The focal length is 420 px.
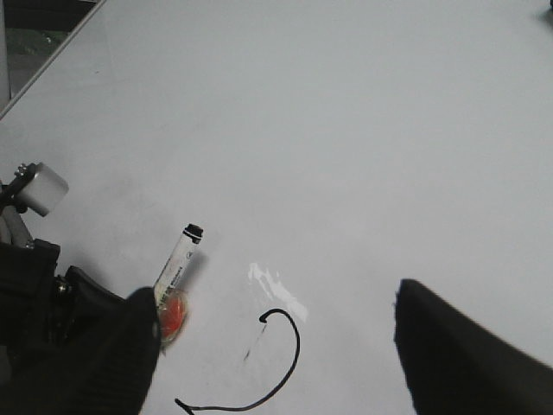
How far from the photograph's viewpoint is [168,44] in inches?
21.89

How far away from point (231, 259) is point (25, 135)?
1.522 ft

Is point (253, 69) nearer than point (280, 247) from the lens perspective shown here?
No

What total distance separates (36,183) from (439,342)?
26.7cm

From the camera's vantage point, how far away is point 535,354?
0.736ft

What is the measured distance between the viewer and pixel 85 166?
51.6 centimetres

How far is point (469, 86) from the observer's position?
0.313m

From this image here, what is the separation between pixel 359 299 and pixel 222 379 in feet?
0.375

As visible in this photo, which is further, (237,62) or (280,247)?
(237,62)

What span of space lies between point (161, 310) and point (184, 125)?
21.2 cm

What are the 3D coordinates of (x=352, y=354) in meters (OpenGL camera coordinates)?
(0.046, -0.099, -0.268)

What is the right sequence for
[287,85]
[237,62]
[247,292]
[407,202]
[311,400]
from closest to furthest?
[311,400], [407,202], [247,292], [287,85], [237,62]

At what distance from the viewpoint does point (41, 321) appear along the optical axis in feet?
0.815

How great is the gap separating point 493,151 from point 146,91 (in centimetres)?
40.8

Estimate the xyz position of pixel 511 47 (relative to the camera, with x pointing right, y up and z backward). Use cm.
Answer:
(16.9, 11.0, -31.1)

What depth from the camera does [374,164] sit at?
1.059ft

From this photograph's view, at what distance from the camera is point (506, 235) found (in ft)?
0.841

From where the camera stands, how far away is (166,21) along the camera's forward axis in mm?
585

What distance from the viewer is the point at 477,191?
0.907ft

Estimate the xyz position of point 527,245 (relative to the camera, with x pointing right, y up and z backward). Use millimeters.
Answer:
(144, -28, -249)

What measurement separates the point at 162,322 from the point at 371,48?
29.1 centimetres

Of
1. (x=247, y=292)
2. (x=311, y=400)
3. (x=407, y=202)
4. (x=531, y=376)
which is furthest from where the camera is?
(x=247, y=292)

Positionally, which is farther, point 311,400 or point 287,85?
point 287,85
